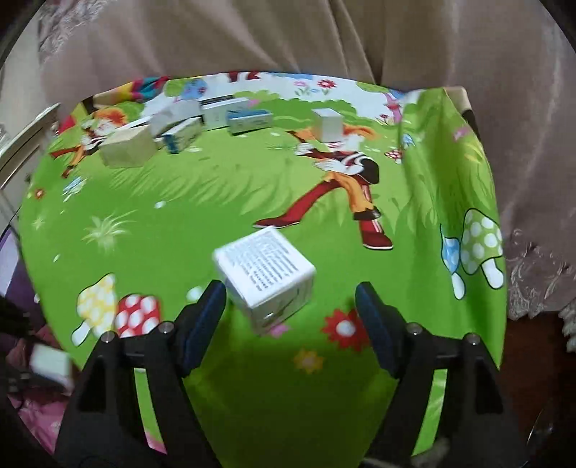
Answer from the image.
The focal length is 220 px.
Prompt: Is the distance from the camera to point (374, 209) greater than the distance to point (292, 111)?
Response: no

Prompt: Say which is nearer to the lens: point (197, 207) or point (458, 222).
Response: point (458, 222)

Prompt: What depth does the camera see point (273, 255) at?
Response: 11.7 cm

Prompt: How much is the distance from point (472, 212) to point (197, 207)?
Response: 25.4 cm

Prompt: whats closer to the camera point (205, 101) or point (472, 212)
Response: point (472, 212)

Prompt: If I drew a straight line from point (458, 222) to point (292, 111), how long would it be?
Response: 35.2 cm

